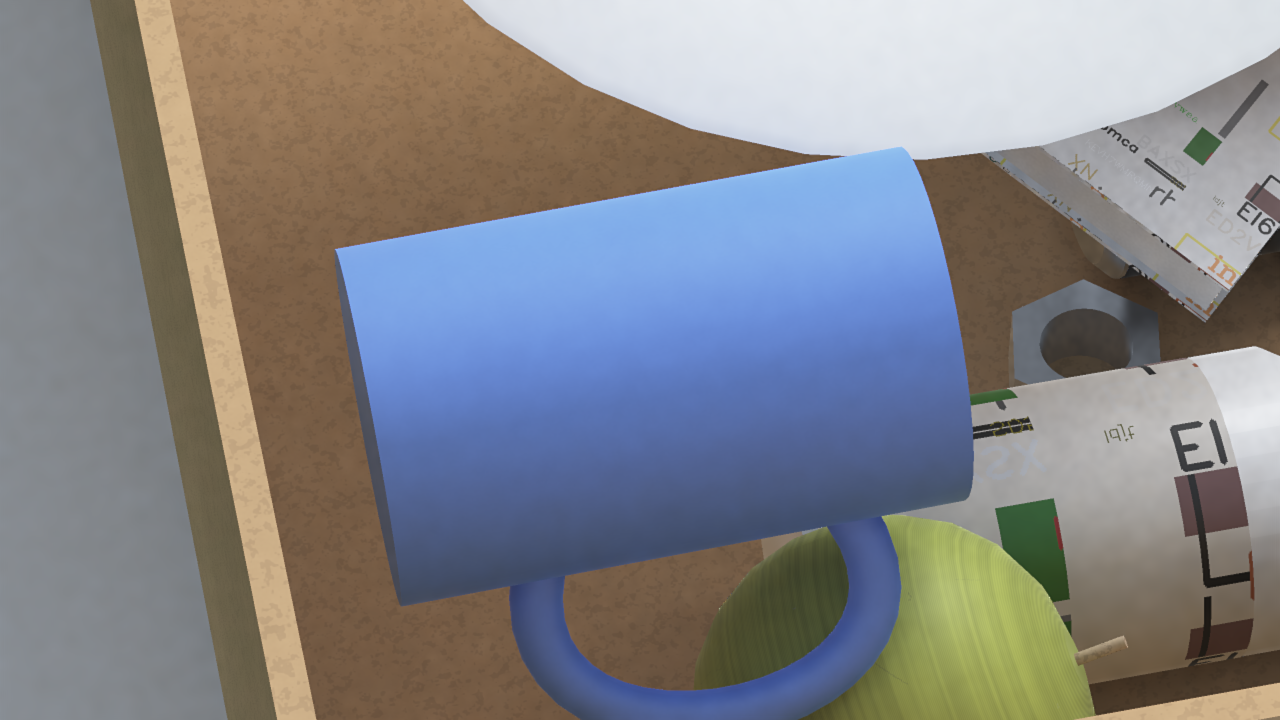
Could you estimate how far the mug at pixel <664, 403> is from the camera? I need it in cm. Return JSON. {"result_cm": 91.1}
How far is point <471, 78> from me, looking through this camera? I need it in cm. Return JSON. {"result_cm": 118.8}
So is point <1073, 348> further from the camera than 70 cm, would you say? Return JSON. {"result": true}
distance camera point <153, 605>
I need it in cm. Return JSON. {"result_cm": 110.1}
